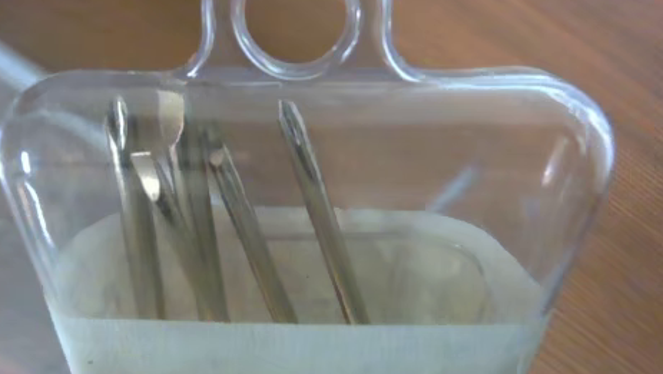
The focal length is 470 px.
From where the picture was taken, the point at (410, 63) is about 10.8 inches away.
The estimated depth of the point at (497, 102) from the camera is 11.3 inches.
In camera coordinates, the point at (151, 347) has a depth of 2.2 inches.
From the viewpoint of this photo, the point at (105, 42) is 9.6 inches away.
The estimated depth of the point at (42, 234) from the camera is 9.2 inches.
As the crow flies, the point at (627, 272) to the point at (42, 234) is 14.0 inches.
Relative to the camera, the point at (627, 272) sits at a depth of 12.4 inches.
